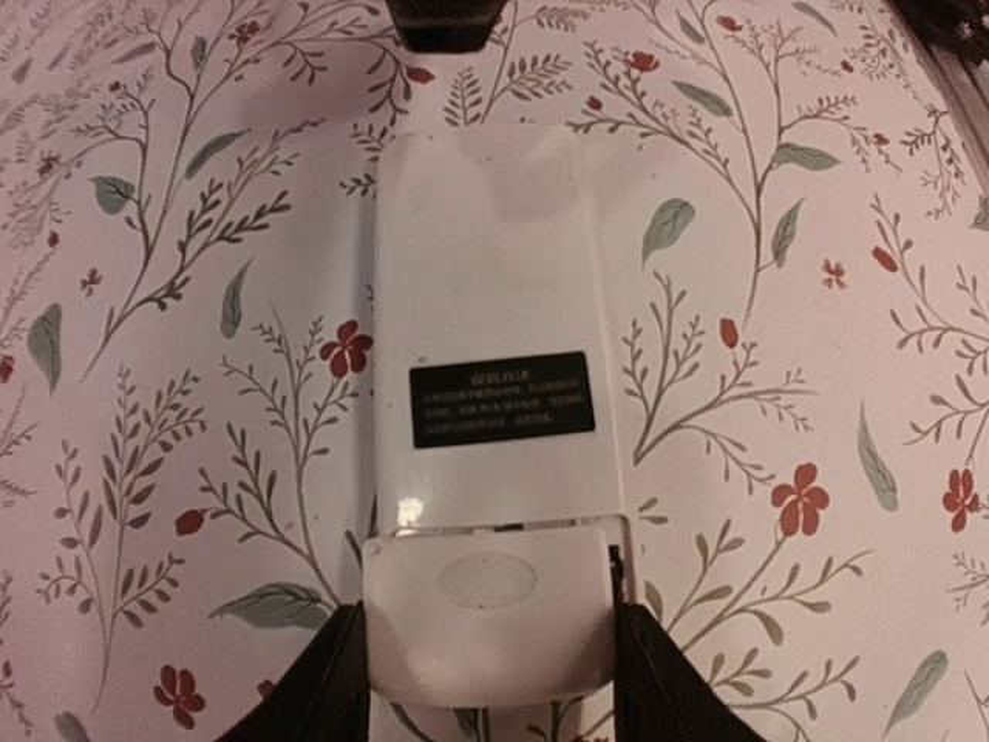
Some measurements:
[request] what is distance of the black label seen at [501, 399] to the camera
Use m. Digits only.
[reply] 0.107
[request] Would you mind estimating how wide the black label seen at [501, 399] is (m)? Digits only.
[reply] 0.017
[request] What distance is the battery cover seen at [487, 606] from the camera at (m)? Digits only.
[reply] 0.093
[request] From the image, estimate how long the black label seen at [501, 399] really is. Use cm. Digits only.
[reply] 3.7
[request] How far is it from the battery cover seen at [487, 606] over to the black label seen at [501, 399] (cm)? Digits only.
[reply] 4.1
